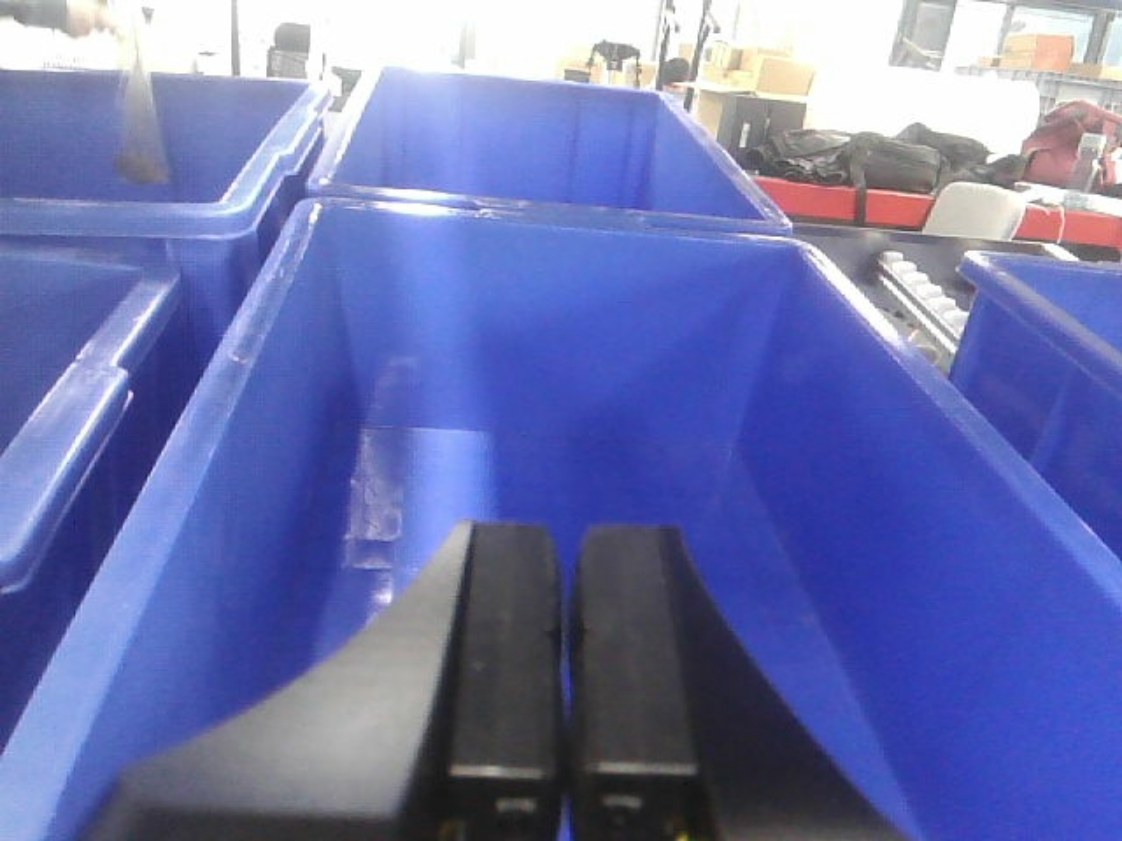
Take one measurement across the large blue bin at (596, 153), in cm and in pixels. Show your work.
Real size ≈ 34.1 cm
Endpoints: (340, 129), (738, 167)
Apparent size = √((738 - 340)² + (167 - 129)²) = 400 px
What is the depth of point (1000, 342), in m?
0.57
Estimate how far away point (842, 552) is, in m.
0.49
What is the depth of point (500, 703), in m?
0.09
